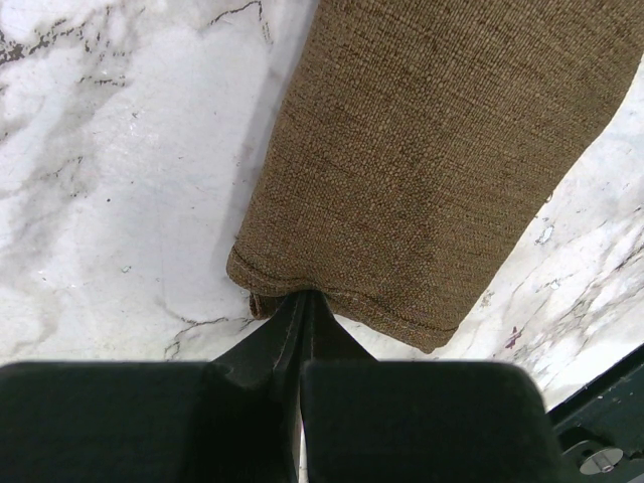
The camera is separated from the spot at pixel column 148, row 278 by 0.138 m.
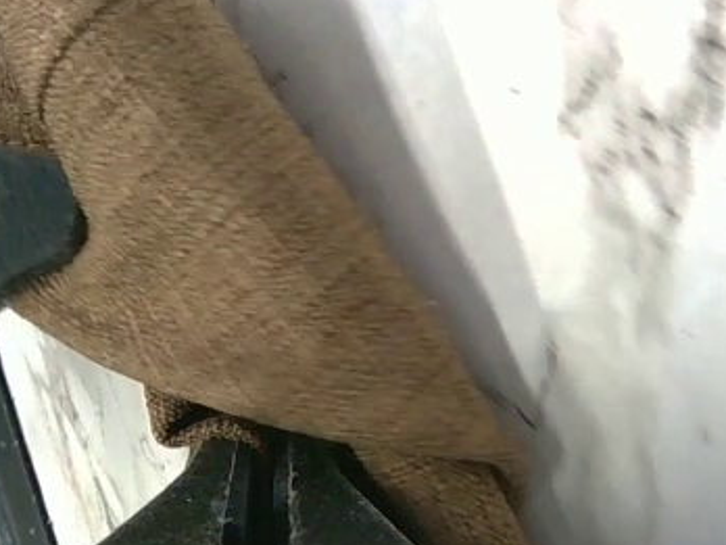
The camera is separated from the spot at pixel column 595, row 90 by 0.098 m.
